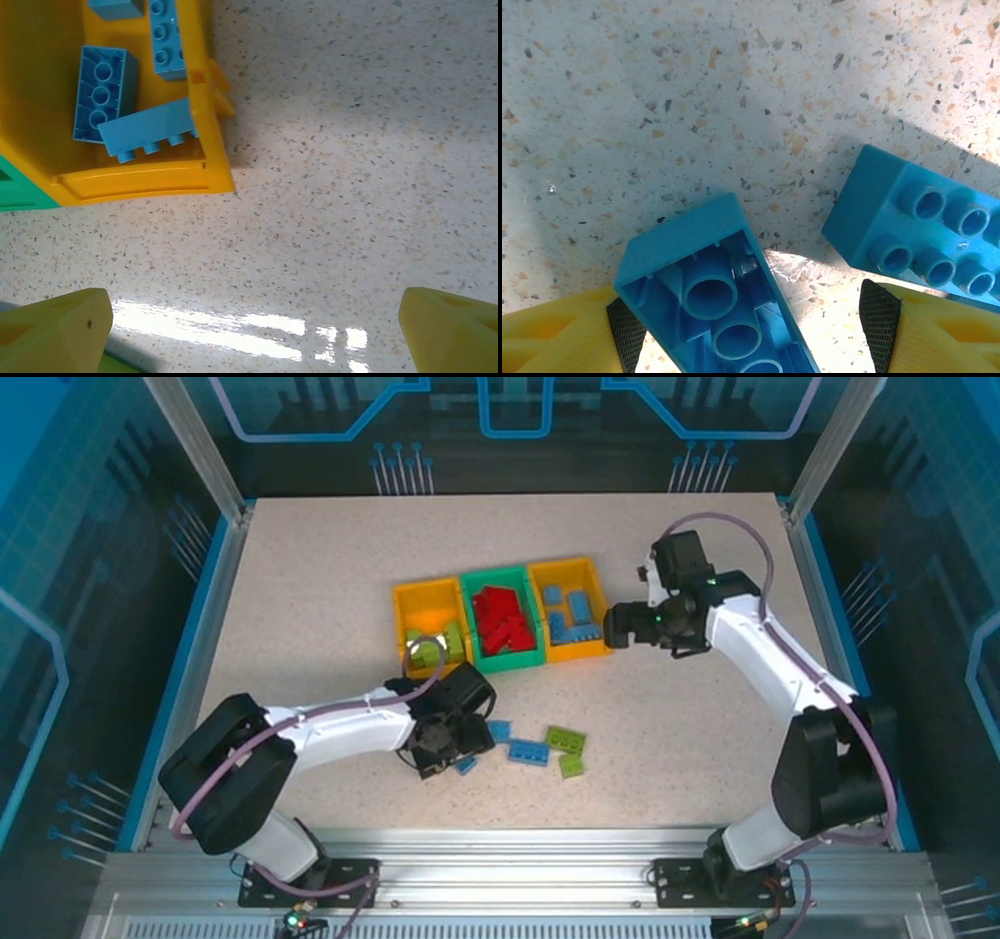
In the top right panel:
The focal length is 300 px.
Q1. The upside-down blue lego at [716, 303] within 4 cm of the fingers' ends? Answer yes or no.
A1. Yes

